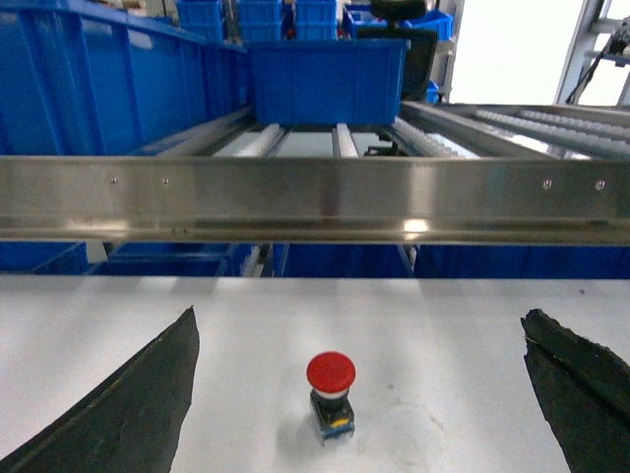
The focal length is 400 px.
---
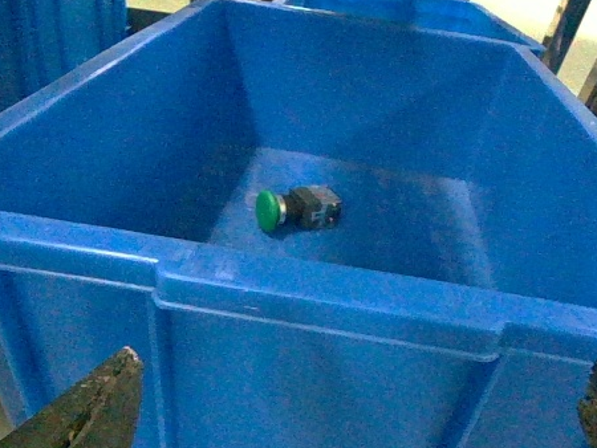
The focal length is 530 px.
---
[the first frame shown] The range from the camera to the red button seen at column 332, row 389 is thirty centimetres.
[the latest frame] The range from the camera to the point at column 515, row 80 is fifty-three centimetres.
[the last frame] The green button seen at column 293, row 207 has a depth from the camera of fifty-one centimetres.
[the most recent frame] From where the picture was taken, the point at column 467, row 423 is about twenty centimetres away.
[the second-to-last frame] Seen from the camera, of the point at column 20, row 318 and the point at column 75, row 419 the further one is the point at column 20, row 318.
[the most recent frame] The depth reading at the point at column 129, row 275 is eighteen centimetres.
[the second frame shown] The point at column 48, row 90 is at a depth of twenty-nine centimetres.
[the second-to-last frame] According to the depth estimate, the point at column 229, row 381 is thirty-nine centimetres from the camera.
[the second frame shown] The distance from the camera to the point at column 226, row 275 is eighteen centimetres.
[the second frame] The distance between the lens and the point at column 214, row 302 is eighteen centimetres.
